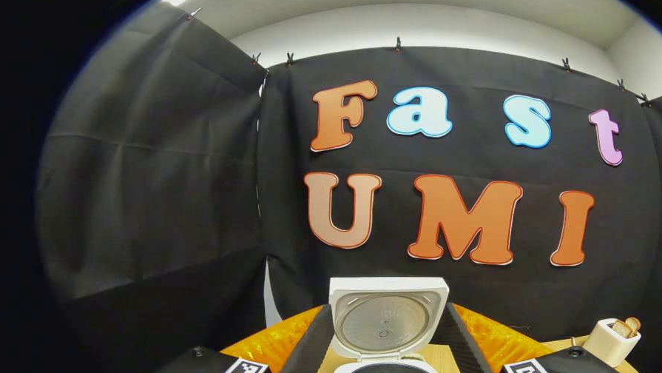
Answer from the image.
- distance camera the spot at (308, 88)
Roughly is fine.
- 38 inches
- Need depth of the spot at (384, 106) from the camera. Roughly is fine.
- 32 inches
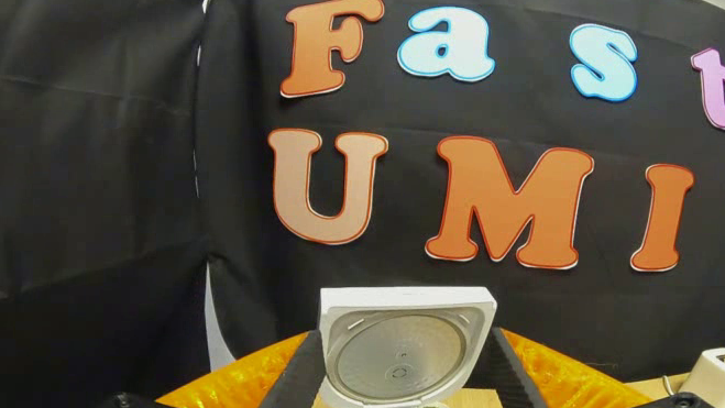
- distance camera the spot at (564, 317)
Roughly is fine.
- 28 inches
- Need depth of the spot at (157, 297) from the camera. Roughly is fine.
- 29 inches
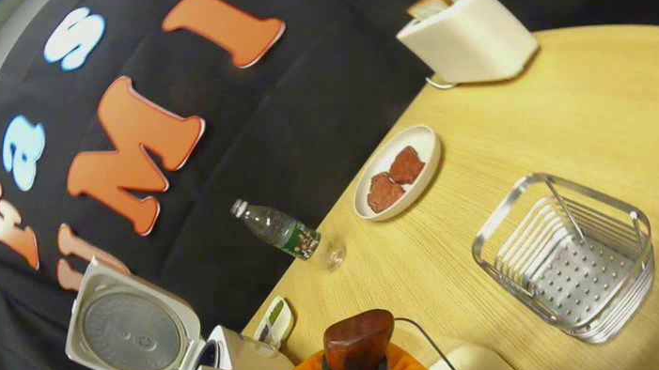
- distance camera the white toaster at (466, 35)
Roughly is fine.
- 14 inches
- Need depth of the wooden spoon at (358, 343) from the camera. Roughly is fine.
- 4 inches
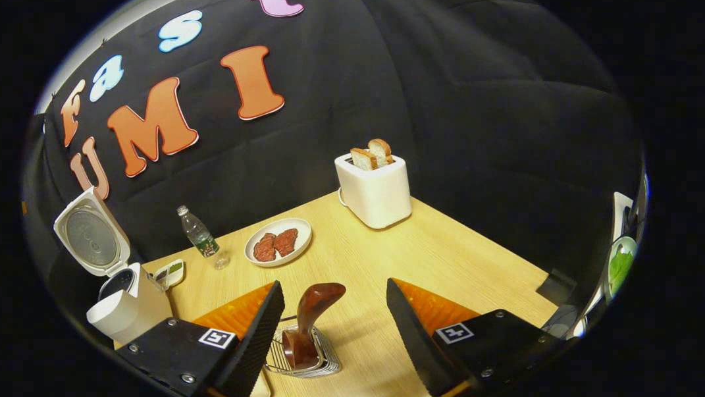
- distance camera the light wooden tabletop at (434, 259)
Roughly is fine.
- 14 inches
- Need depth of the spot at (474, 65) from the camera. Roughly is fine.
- 18 inches
